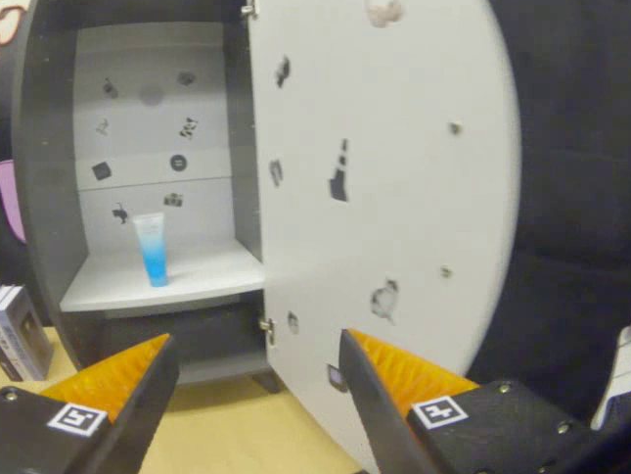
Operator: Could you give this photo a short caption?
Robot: Robot gripper facing an open cabinet
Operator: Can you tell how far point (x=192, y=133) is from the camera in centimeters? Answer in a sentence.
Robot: The camera depth at point (x=192, y=133) is 63.5 cm.
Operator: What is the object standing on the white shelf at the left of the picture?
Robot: It's a blue and white squeeze tube.
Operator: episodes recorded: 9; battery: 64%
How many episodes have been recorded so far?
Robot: So far, 9 episodes have been recorded.
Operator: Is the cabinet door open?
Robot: Yes, it's open.
